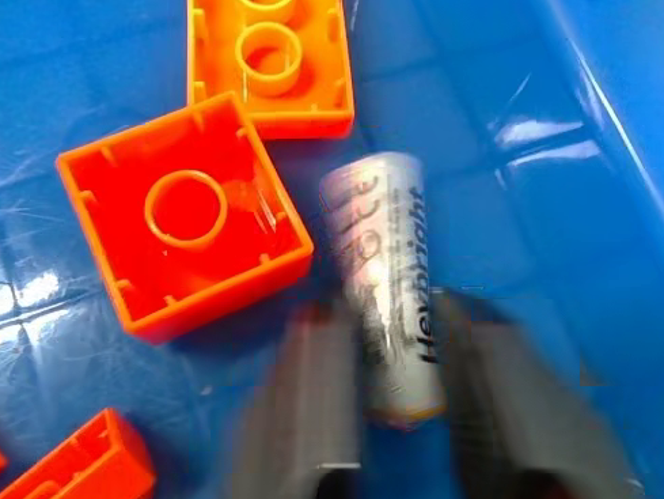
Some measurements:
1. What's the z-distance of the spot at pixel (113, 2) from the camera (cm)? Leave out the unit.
14
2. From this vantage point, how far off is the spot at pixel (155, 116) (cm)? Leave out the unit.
13
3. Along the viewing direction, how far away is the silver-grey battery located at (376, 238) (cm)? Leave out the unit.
10
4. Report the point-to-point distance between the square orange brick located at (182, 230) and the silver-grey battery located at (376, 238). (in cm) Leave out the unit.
4
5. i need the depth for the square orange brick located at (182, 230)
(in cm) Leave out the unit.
11
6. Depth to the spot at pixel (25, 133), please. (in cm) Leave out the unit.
13
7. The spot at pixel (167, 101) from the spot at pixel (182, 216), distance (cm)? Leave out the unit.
4
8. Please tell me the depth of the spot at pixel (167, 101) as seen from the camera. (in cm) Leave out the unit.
13
